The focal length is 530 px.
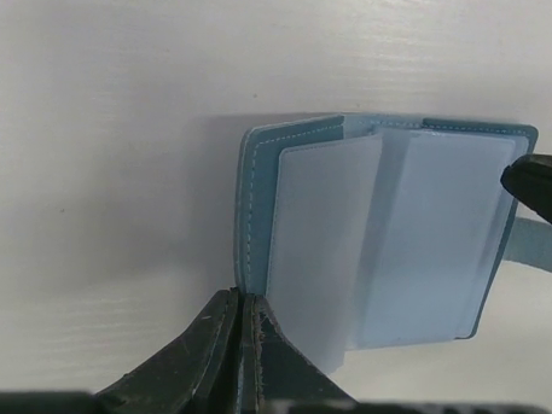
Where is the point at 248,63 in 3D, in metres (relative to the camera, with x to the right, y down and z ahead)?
(-0.009, -0.046, 0.171)

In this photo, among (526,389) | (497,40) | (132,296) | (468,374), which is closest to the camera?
(132,296)

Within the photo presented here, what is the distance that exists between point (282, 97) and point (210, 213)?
0.046 meters

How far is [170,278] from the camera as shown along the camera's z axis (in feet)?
0.611

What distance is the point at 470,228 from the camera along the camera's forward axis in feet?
0.720

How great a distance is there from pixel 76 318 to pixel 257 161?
8.5cm

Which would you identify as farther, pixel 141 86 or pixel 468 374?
pixel 468 374

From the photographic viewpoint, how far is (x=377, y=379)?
0.249 m

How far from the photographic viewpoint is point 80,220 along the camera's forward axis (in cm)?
16.6

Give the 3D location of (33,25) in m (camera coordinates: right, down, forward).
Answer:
(-0.066, -0.049, 0.143)

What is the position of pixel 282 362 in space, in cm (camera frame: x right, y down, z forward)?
(0.1, 2.7, 9.1)

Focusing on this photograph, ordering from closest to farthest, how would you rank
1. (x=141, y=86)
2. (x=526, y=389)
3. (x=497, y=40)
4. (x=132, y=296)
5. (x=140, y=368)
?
(x=140, y=368) < (x=141, y=86) < (x=132, y=296) < (x=497, y=40) < (x=526, y=389)

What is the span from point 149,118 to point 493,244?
15.4cm

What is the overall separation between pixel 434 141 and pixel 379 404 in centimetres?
17.6

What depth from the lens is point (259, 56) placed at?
0.172 meters

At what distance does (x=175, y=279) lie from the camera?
0.187 m

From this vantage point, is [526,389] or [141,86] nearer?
[141,86]

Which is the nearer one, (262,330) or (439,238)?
(262,330)

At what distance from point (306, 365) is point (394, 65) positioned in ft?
0.439

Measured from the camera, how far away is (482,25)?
0.662 feet

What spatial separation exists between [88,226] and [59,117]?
36 mm

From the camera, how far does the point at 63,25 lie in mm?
146

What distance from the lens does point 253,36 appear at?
0.553 feet
